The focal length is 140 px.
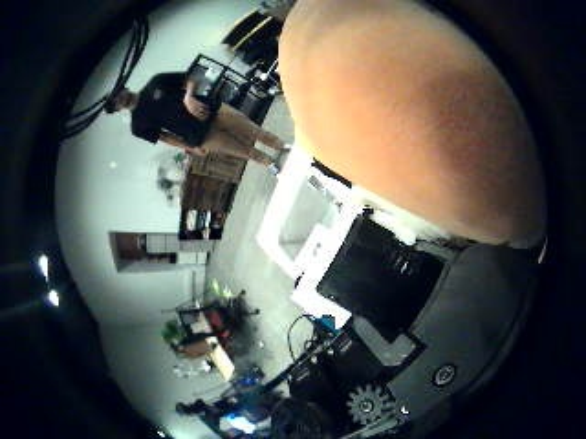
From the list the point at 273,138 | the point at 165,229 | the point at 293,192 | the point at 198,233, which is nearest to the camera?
the point at 293,192

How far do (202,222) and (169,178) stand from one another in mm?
908

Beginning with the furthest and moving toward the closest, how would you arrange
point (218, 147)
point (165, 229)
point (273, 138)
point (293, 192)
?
point (165, 229) > point (273, 138) > point (218, 147) > point (293, 192)

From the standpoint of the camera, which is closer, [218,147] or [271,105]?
[218,147]

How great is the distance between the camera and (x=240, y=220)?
82.85 inches

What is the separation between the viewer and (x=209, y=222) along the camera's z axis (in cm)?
226.4

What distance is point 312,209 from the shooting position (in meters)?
0.346

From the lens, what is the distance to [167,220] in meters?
1.823

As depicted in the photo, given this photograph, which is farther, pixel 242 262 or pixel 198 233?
pixel 198 233

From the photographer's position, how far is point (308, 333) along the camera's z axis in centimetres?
125.1

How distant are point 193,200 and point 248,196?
33.55 inches

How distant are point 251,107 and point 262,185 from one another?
1501 millimetres

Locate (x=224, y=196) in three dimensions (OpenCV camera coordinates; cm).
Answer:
(-109.2, -32.0, 216.9)

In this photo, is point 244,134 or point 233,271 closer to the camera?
point 244,134

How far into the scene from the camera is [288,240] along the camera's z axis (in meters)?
0.334

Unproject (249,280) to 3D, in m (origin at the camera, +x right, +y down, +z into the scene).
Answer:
(-0.588, 0.961, 1.887)

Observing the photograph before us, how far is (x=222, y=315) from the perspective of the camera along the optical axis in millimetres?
1620

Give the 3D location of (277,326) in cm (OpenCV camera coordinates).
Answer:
(-16.3, 145.8, 150.8)

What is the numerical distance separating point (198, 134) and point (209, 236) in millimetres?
2028

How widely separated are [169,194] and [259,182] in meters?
1.472

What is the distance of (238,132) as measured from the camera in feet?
3.611

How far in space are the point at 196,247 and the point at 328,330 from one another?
2.791m

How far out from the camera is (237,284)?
6.927 feet
